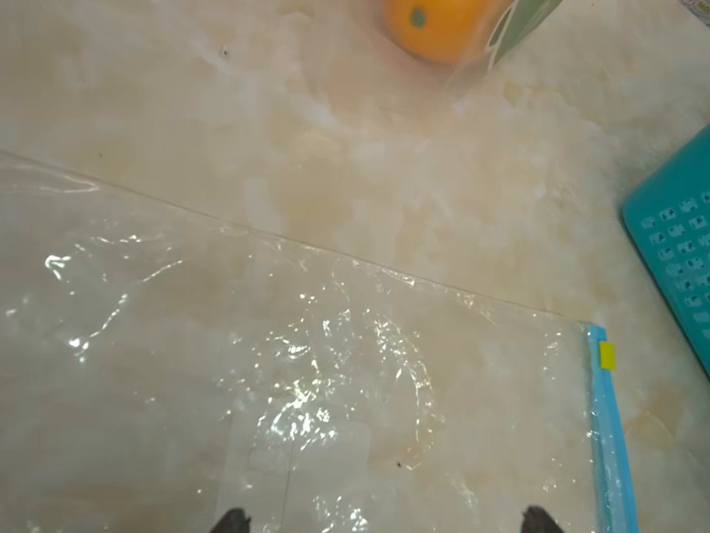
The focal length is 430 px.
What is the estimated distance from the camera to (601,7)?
0.364 meters

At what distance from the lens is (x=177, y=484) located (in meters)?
0.138

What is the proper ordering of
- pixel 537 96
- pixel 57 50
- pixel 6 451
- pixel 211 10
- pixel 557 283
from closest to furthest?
1. pixel 6 451
2. pixel 57 50
3. pixel 211 10
4. pixel 557 283
5. pixel 537 96

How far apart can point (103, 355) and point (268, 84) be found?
4.91 inches

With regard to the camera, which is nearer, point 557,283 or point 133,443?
point 133,443

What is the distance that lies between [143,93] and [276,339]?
0.102 meters

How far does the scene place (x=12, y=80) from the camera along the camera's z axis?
0.160m

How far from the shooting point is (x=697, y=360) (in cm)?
26.7

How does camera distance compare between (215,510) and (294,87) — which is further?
(294,87)

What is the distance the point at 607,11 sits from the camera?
366 mm

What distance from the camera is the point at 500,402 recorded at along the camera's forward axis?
196 millimetres

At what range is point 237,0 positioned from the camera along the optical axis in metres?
0.211

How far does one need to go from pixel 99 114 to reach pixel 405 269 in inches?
5.12

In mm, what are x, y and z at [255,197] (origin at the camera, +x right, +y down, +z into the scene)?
(-39, -26, 181)

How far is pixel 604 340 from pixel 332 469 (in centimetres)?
17.1

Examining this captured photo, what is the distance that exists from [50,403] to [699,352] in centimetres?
33.3

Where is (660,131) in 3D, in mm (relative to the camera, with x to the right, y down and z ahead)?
(248, -102, 340)

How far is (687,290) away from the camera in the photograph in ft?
0.821

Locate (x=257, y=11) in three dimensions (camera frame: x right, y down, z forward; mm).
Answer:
(-44, -111, 213)

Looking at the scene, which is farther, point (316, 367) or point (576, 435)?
point (576, 435)

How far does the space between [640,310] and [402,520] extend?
199 millimetres

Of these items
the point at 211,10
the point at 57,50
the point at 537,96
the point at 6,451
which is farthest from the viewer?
the point at 537,96

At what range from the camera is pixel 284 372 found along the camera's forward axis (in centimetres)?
16.2
